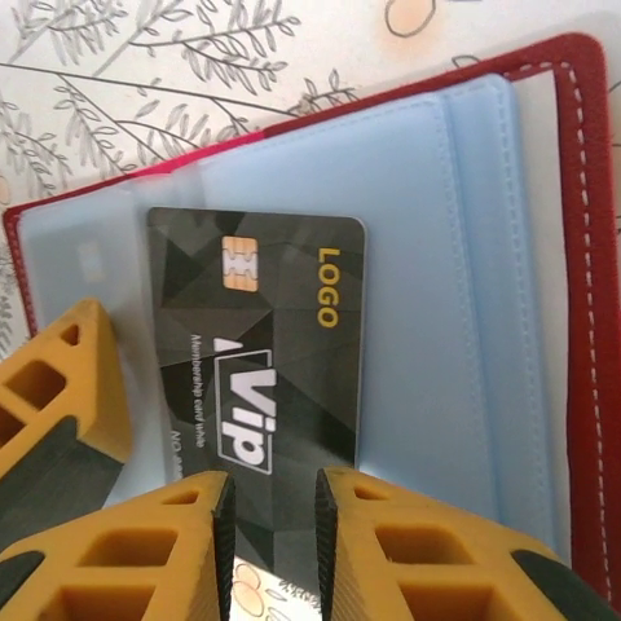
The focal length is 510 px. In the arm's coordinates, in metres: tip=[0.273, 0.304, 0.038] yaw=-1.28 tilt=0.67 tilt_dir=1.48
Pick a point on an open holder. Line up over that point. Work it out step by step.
Open holder: pixel (582, 233)
Where the gripper would land: (321, 458)
Error right in the picture: about 0.042 m
Error up in the picture: about 0.048 m
Picture right, in the arm's axes = (cos(yaw), sin(yaw)) = (cos(-1.28), sin(-1.28)) = (0.287, -0.958)
Picture up, in the arm's axes = (-sin(yaw), cos(yaw)) = (0.958, 0.287)
Move = error right * picture right + error up * picture up = 0.042 * (0.287, -0.958) + 0.048 * (0.958, 0.287) = (0.058, -0.026) m
Goal = tip + move = (0.273, 0.304) + (0.058, -0.026) = (0.331, 0.278) m
Distance to move = sqrt(0.058^2 + (-0.026)^2) = 0.064 m
Lined up already (within 0.02 m)? 0.064 >= 0.02, so no
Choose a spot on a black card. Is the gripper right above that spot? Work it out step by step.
Black card: pixel (252, 349)
Where the gripper would land: (321, 458)
Error right in the picture: about -0.016 m
Error up in the picture: about 0.022 m
Picture right, in the arm's axes = (cos(yaw), sin(yaw)) = (cos(-1.28), sin(-1.28)) = (0.287, -0.958)
Picture up, in the arm's axes = (-sin(yaw), cos(yaw)) = (0.958, 0.287)
Move = error right * picture right + error up * picture up = -0.016 * (0.287, -0.958) + 0.022 * (0.958, 0.287) = (0.016, 0.022) m
Goal = tip + move = (0.273, 0.304) + (0.016, 0.022) = (0.289, 0.326) m
Distance to move = sqrt(0.016^2 + 0.022^2) = 0.027 m
Lined up (within 0.02 m)? 0.027 >= 0.02, so no
